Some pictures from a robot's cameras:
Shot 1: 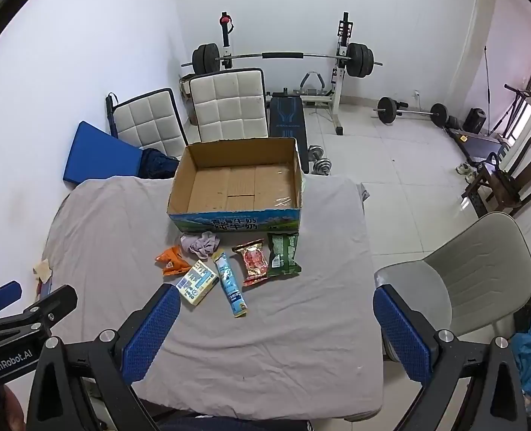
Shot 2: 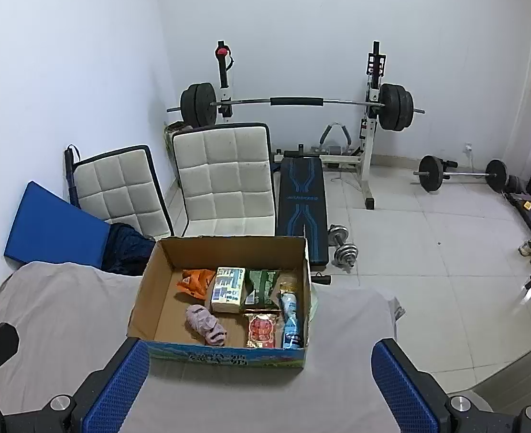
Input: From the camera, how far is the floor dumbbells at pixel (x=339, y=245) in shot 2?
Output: 64.7 inches
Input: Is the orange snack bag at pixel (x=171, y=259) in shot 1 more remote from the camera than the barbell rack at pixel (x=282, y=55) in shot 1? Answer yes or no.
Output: no
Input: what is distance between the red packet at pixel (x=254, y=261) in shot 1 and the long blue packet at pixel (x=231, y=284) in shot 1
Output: 3.0 inches
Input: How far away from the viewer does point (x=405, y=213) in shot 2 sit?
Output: 74.1 inches
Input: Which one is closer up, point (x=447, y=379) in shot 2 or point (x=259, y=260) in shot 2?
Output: point (x=259, y=260) in shot 2
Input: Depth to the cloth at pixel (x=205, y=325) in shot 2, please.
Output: 20.8 inches
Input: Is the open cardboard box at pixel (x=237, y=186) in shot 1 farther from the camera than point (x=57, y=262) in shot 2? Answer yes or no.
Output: no
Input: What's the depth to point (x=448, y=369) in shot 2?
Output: 42.1 inches
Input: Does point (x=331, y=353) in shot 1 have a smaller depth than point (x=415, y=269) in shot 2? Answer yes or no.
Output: yes
